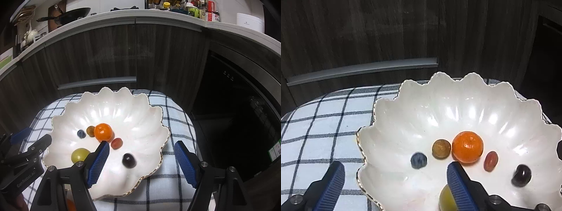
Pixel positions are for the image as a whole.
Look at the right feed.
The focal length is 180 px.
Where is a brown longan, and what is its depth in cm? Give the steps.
Location: (441, 148)
Opposite edges: (431, 149), (451, 149)
Size in the image = 451 - 431 = 20 px
True size: about 2.7 cm
Distance from the camera = focal length * true size / size in the image = 180 * 2.7 / 20 = 24.3 cm
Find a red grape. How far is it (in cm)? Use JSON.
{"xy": [491, 160], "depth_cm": 21.9}
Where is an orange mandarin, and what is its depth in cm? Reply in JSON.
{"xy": [467, 147], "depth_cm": 22.2}
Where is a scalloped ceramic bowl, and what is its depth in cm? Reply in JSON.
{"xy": [462, 106], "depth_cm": 29.7}
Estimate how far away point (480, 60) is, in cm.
61.4
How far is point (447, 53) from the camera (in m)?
0.596
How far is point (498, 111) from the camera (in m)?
0.273
